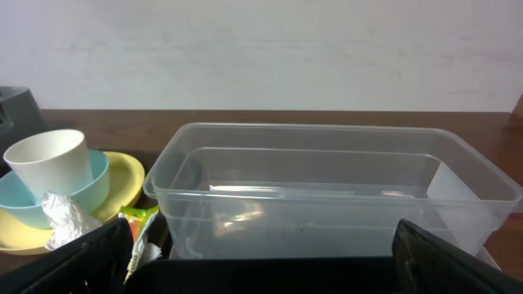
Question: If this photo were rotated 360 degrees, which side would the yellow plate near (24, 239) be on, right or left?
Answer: left

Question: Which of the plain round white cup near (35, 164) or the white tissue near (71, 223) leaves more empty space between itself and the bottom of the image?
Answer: the plain round white cup

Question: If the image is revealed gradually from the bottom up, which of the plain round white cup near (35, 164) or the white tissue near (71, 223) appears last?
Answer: the plain round white cup

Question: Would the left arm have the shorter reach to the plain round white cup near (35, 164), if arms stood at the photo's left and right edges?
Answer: yes

